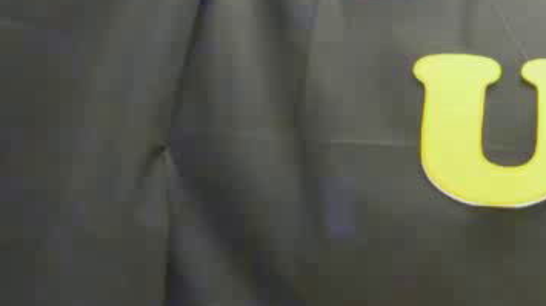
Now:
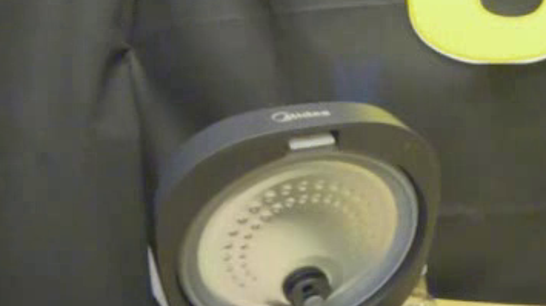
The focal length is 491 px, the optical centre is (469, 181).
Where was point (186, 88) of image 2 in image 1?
[217, 194]
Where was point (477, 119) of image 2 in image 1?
[472, 248]
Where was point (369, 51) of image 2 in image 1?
[385, 187]
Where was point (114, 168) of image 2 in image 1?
[142, 252]
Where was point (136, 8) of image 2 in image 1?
[177, 109]
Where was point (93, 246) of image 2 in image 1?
out of view
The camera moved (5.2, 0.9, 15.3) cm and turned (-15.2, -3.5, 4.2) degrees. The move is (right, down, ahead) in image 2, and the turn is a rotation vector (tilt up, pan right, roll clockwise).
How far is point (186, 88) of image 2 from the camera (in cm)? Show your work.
Match in image 1: (217, 194)
Lens distortion: too large to triangulate
Estimated depth ~ 80.2 cm
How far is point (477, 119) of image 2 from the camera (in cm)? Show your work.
Match in image 1: (472, 248)
Lens distortion: too large to triangulate
Estimated depth ~ 79.7 cm
